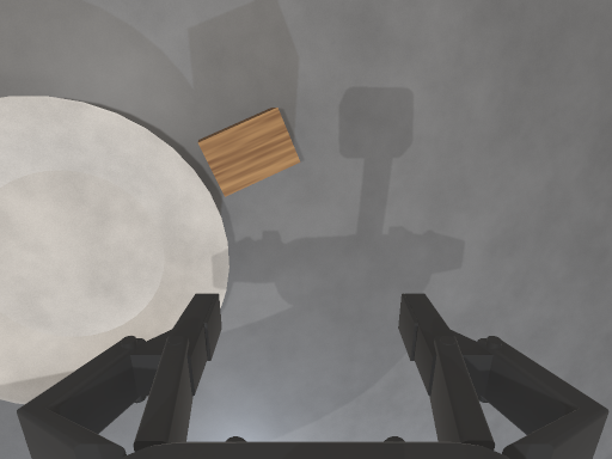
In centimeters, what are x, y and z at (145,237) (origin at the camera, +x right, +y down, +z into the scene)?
(-11.8, 0.6, 29.5)

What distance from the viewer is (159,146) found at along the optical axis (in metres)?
0.263

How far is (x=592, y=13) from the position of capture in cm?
33.0

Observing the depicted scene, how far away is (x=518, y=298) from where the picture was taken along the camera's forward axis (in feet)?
1.308

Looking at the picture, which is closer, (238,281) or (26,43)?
(26,43)

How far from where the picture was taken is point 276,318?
1.127 feet

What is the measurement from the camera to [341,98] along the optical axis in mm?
303

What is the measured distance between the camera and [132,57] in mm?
264

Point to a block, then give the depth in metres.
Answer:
(249, 151), 0.272 metres

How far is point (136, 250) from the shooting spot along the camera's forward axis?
0.297 meters

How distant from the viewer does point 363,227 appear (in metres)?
0.338

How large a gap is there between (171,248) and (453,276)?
0.250m

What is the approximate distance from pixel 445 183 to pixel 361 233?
0.084 metres

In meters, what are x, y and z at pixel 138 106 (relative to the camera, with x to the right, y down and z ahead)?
(-0.114, -0.083, 0.273)

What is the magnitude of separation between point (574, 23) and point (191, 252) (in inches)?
14.09

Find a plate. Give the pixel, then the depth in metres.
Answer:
[93, 238], 0.287 metres

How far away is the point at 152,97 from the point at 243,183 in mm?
85

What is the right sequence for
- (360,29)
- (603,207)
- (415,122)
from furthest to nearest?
(603,207), (415,122), (360,29)

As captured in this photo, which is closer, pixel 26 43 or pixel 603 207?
pixel 26 43
